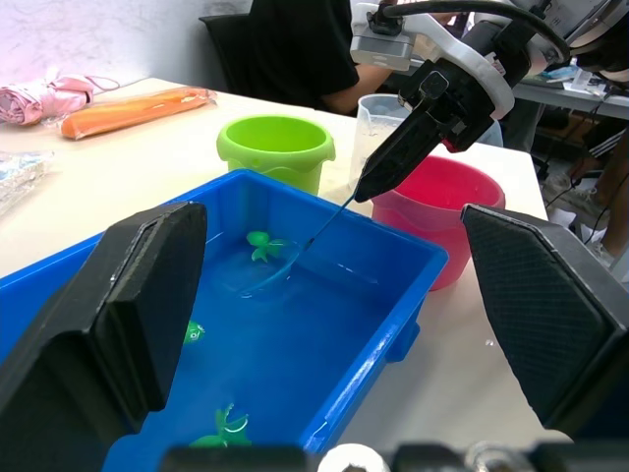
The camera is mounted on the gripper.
the spot at column 547, row 340 depth estimate: 7 centimetres
the spot at column 417, row 296 camera range: 22 centimetres
greater camera distance (the spot at column 174, row 254, the spot at column 596, row 33): The spot at column 596, row 33
the spot at column 329, row 89 depth from viewpoint: 91 centimetres
the spot at column 14, row 225 observed depth: 36 centimetres
the spot at column 267, row 231 z-depth: 33 centimetres
